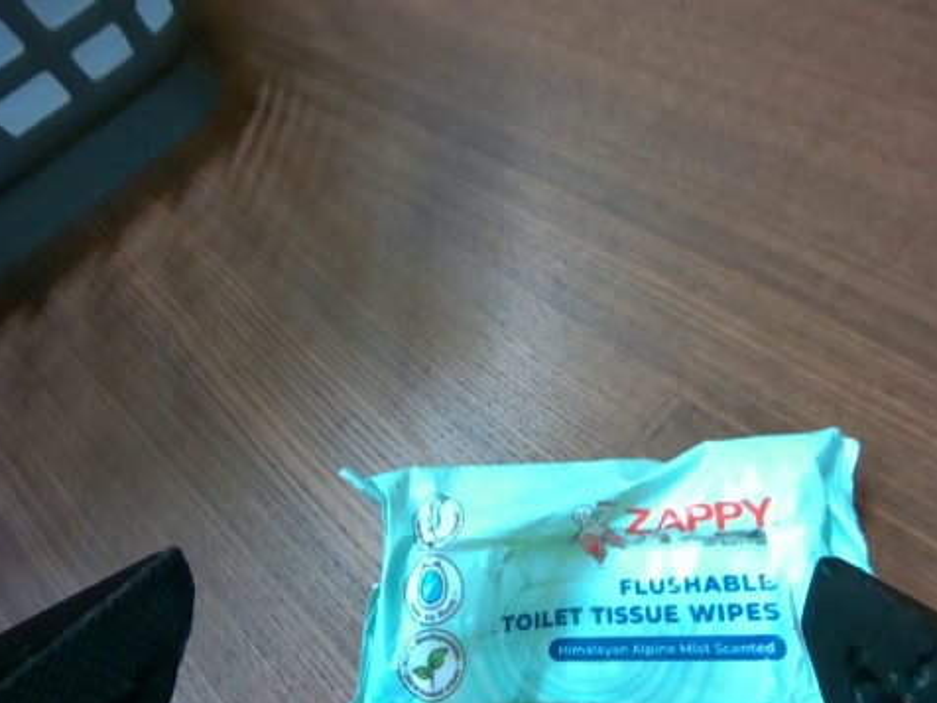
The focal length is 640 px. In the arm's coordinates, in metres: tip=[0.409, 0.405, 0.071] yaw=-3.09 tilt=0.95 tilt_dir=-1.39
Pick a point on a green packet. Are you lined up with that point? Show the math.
Green packet: at (593, 583)
Where the gripper would land if it went straight down: (539, 628)
Gap right in the picture: about 0.012 m
Gap up in the picture: about 0.009 m
Picture right, in the arm's axes = (cos(yaw), sin(yaw)) = (cos(-3.09), sin(-3.09)) = (-0.999, -0.052)
Picture up, in the arm's axes = (-sin(yaw), cos(yaw)) = (0.052, -0.999)
Move = gap right * picture right + gap up * picture up = 0.012 * (-0.999, -0.052) + 0.009 * (0.052, -0.999) = (-0.012, -0.010) m
Goal = tip + move = (0.409, 0.405) + (-0.012, -0.010) = (0.397, 0.395) m
Distance to move = sqrt((-0.012)^2 + (-0.010)^2) = 0.016 m
Lined up (within 0.02 m)? 0.016 < 0.02, so yes
